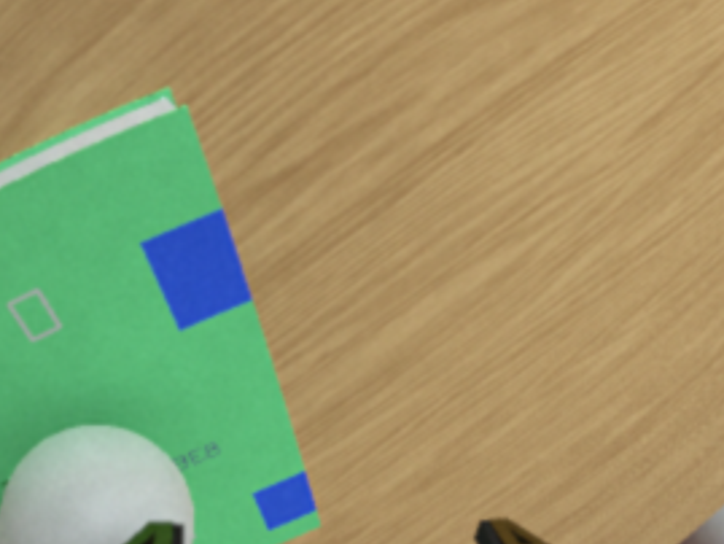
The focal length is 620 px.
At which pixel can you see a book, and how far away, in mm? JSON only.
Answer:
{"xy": [49, 337], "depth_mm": 137}

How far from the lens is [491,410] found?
11.02 inches

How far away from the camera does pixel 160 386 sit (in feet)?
0.53

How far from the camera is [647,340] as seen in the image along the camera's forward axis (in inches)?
12.49

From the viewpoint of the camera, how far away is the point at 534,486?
0.35 metres

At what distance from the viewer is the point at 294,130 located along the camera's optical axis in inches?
6.33

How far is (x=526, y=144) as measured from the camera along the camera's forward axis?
0.20m

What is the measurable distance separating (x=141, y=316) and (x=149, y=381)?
0.02m

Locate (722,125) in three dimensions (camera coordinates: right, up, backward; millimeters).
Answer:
(166, 73, -249)

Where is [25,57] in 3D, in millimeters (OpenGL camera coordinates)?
(-70, 51, -118)

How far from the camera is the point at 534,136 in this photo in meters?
0.20

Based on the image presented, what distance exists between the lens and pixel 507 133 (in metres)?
0.20

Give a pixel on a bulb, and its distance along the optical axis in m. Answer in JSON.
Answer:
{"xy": [63, 526], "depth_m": 0.117}
